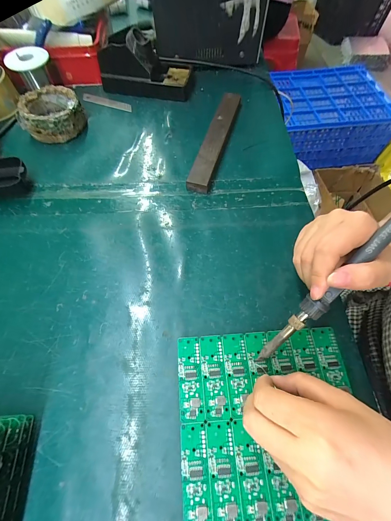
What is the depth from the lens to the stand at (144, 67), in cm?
41.2
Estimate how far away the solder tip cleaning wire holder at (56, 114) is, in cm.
37.9
